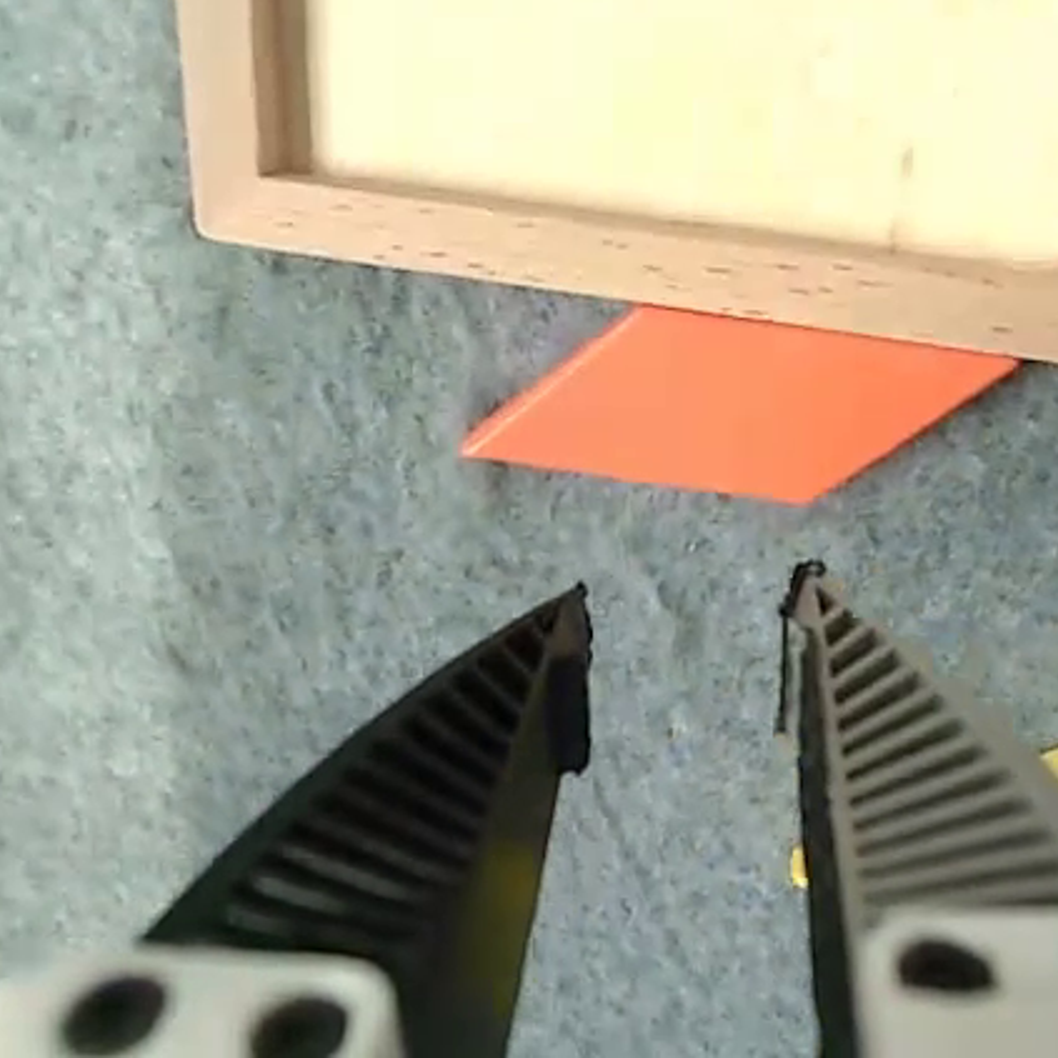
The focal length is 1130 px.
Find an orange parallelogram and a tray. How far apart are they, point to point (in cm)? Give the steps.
Orange parallelogram: at (744, 403), depth: about 14.6 cm
Tray: at (681, 271), depth: about 14.0 cm
Difference in the image plane: about 1.8 cm
Depth difference = 14.6 - 14.0 = 0.6 cm
Straight-line distance = sqrt(difference in the image plane^2 + depth difference^2) = sqrt(1.8^2 + 0.6^2) = 1.9 cm
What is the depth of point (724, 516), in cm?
16.3
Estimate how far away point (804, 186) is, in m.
0.140
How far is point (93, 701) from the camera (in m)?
0.196
